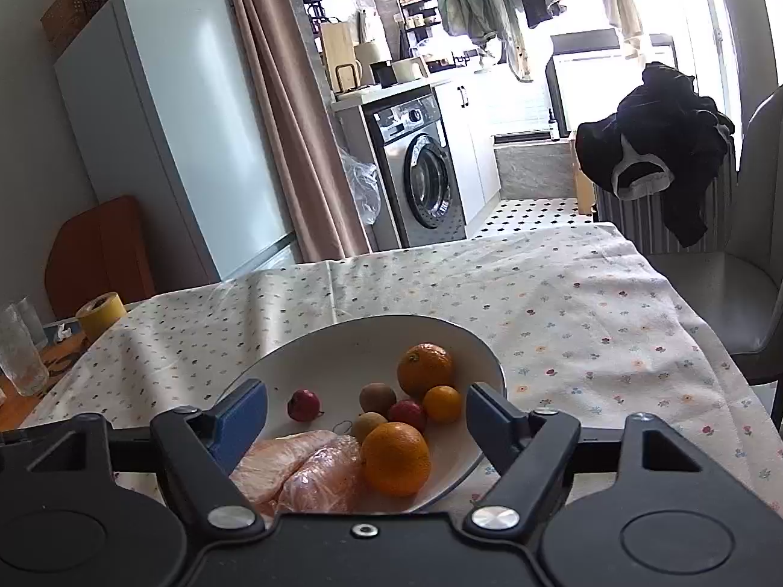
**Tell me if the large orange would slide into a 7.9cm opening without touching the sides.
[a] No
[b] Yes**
b

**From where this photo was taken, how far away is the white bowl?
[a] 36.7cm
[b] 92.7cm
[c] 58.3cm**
a

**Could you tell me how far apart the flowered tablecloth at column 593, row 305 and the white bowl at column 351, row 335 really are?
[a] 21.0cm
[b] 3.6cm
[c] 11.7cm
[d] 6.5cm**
a

